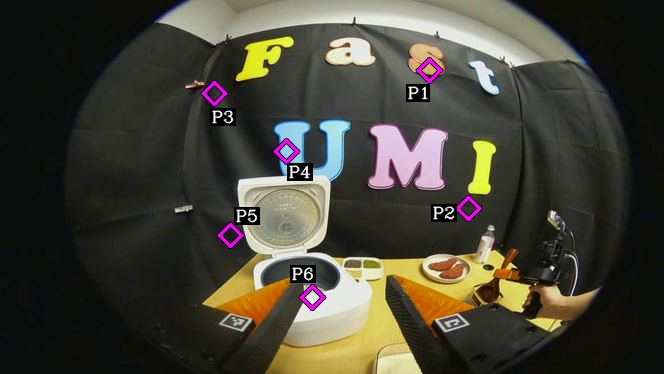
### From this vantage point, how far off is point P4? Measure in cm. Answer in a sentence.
Point P4 sits about 77.8 centimetres away.

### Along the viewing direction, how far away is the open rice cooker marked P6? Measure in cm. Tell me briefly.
31.1 centimetres or so.

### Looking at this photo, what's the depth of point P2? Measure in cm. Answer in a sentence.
The camera is 71.6 centimetres from point P2.

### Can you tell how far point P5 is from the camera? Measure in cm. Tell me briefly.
85.2 centimetres from the camera.

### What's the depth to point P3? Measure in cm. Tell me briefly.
74.2 centimetres.

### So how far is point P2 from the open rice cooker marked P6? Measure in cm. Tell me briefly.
About 79.3 centimetres, straight-line.

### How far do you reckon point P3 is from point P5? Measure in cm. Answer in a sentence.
They're about 84.3 centimetres apart.

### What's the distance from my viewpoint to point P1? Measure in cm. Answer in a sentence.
The depth is 62.8 centimetres.

